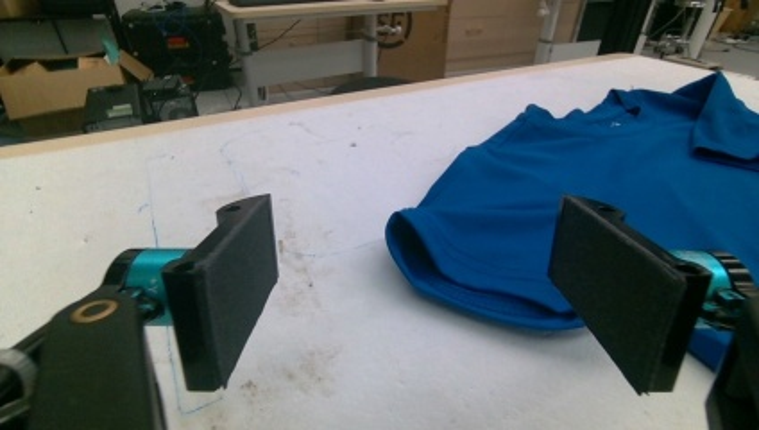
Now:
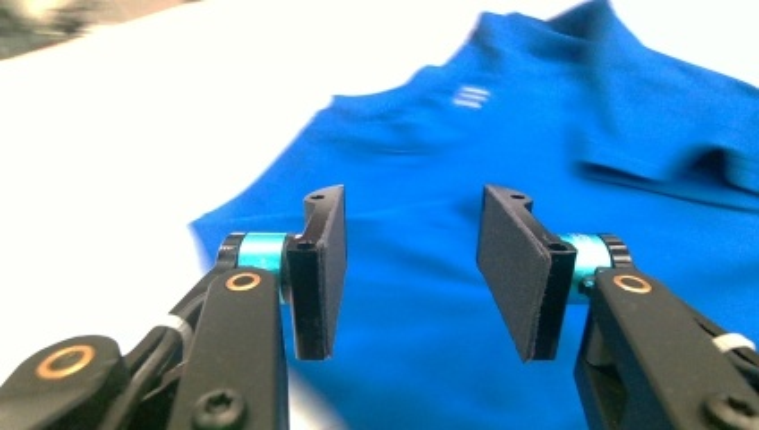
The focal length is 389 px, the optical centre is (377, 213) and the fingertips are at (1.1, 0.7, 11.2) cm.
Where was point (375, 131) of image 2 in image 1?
[550, 133]
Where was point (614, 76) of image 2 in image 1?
[722, 112]
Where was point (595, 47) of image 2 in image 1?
[708, 100]
